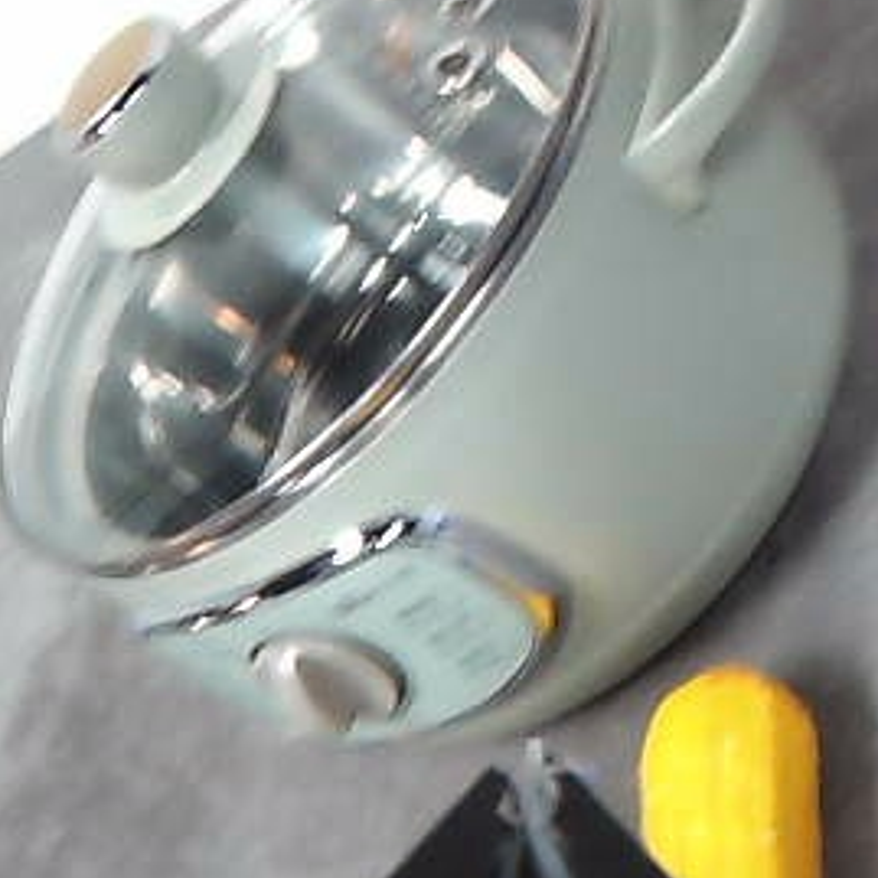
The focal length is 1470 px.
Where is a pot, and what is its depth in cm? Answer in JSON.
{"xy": [549, 393], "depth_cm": 34.7}
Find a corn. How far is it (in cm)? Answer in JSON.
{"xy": [736, 830], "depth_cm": 33.9}
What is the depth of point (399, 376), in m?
0.34
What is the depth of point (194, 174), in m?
0.42
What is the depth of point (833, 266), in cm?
40.7
